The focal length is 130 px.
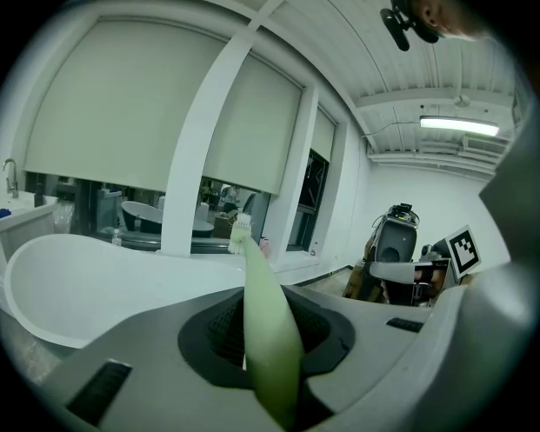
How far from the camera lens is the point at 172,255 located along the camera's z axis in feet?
2.501

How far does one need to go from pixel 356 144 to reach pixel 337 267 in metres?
2.324

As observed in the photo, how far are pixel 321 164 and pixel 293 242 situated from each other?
1300 mm

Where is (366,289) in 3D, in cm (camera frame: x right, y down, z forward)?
(119.5, 89.4, 128.3)

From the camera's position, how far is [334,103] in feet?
4.564

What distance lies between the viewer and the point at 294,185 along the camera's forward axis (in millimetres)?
1263

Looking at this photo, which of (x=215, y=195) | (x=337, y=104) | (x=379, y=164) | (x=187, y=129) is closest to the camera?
(x=187, y=129)

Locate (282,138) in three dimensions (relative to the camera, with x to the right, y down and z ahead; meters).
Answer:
(0.130, -0.813, 1.265)

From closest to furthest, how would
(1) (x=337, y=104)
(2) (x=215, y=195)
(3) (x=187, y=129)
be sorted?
(3) (x=187, y=129) → (2) (x=215, y=195) → (1) (x=337, y=104)

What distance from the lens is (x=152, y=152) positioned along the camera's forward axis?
0.671 m

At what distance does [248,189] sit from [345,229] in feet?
6.065

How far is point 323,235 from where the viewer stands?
1822 millimetres

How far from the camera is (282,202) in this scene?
4.471 ft

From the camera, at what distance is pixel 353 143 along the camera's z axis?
1835mm

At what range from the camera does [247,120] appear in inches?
40.13

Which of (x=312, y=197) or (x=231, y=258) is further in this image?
(x=312, y=197)

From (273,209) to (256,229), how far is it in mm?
330

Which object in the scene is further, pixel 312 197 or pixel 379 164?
pixel 379 164

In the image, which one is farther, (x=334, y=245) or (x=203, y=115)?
(x=334, y=245)

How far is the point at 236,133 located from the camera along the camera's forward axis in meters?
0.995

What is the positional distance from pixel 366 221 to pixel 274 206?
2.428 m

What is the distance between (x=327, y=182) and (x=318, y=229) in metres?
0.717

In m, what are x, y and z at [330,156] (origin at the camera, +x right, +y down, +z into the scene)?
(0.932, -0.909, 1.824)
